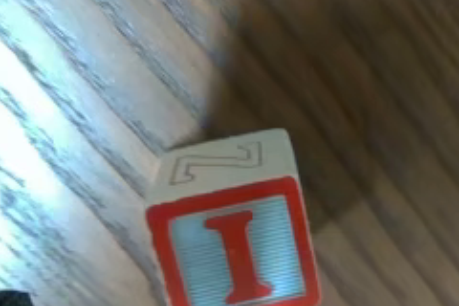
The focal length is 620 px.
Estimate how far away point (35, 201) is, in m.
0.14
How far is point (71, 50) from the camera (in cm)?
13.7
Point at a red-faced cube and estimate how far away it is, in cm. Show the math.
Pixel: (226, 207)
Opposite edges: (155, 249), (305, 216)
Apparent span = √((305 − 155)² + (249 − 216)²) = 154 px
Actual span ≈ 2.9 cm
Distance from the camera = focal length × actual span / apparent span = 620 × 2.9 / 154 = 11.7 cm
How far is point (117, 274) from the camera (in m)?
0.15
